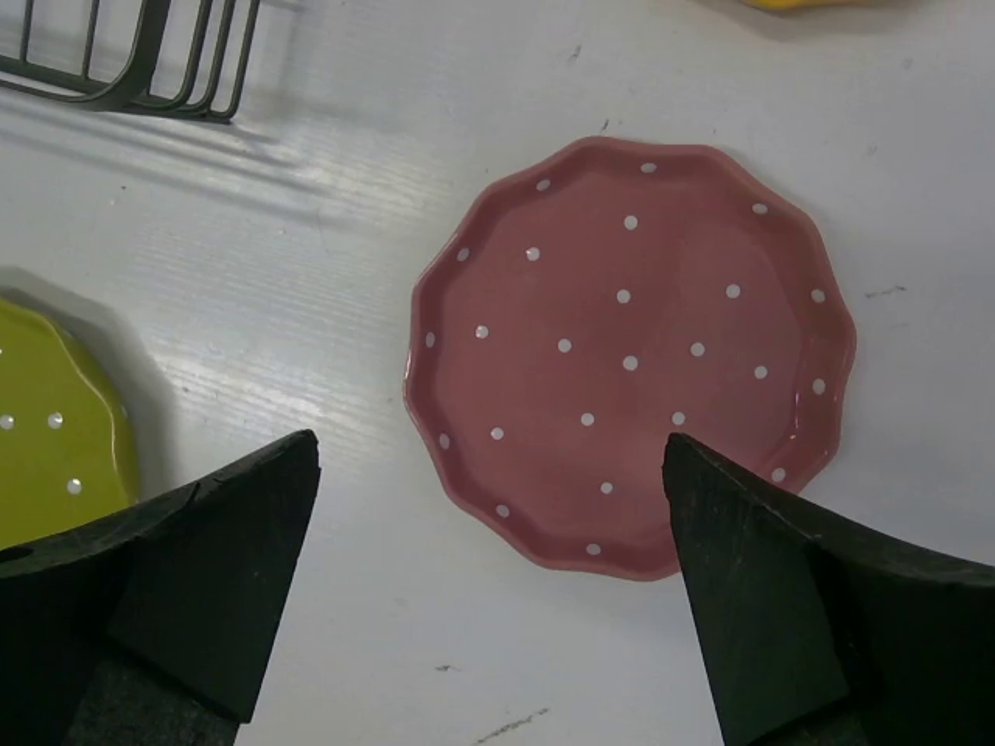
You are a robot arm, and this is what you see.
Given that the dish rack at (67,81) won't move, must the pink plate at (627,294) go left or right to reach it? left
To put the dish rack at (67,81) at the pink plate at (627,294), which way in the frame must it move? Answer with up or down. down
